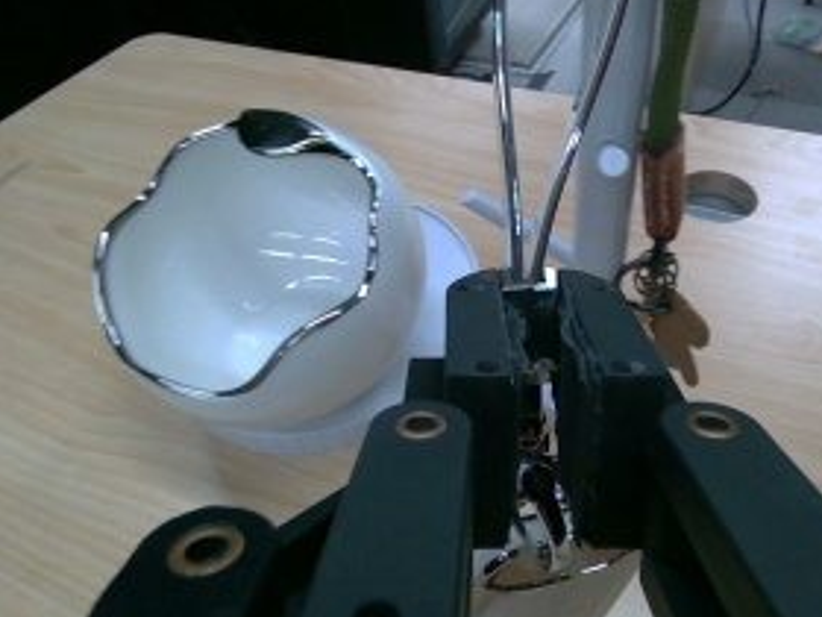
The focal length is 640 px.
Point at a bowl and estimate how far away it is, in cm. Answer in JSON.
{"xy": [245, 283], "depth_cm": 31.2}
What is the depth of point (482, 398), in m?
0.077
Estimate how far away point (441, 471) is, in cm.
6.3
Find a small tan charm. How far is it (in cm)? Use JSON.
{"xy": [673, 333], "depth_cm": 24.6}
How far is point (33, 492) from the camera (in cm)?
28.6
